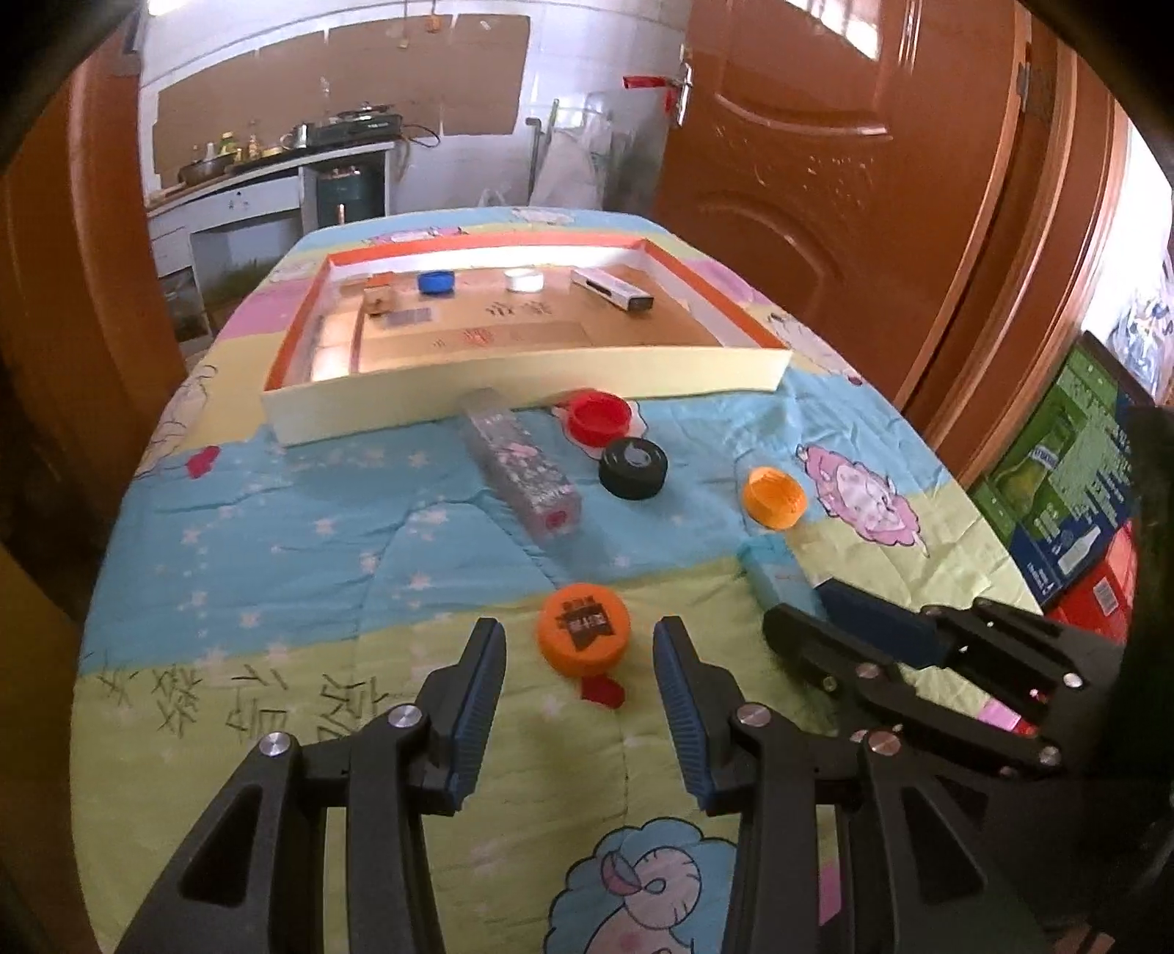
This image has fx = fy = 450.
(1) Which is the more faraway one, the orange bottle cap @ (585, 624) or the shallow orange-rimmed box? Reply in plain English.
Solution: Comparing the orange bottle cap @ (585, 624) with the shallow orange-rimmed box, the object at greater depth is the shallow orange-rimmed box.
(2) Width of the orange bottle cap @ (585, 624) please. (Unit: cm) Reply in plain English.
Solution: For the orange bottle cap @ (585, 624), the width is 2.9 cm.
(3) depth from camera for the cartoon quilt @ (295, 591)
(Unit: cm) Reply in plain English.
Solution: From the viewpoint of this photo, the cartoon quilt is 14.0 cm away.
